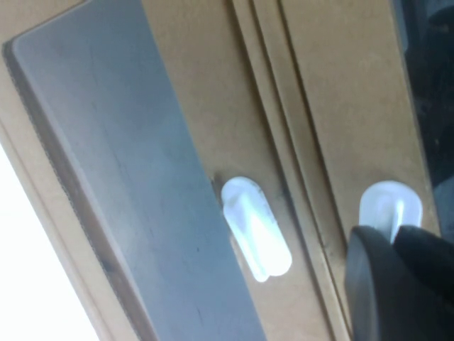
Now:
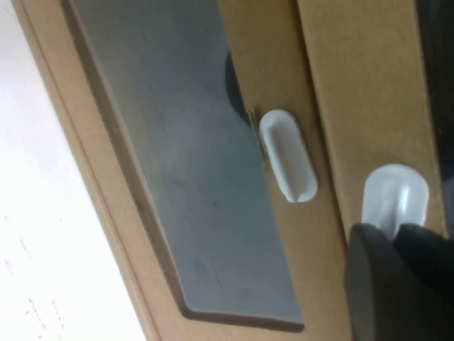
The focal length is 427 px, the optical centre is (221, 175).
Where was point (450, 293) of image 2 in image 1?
on the gripper
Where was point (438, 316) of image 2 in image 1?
on the gripper
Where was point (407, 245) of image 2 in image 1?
on the gripper
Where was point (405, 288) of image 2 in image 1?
on the gripper
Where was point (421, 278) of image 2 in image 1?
on the gripper
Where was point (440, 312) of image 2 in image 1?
on the gripper
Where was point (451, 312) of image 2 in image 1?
on the gripper
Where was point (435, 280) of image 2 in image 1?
on the gripper
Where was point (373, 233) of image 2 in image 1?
on the gripper
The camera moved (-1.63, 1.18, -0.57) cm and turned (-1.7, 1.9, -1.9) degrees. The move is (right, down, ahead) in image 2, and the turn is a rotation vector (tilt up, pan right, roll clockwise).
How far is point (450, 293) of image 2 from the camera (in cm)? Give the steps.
Same point in image 1: it moves with the camera, so can't triangulate
Depth by eye ≈ 8.2 cm
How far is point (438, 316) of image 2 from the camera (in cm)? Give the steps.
Same point in image 1: it moves with the camera, so can't triangulate
Depth by eye ≈ 7.1 cm
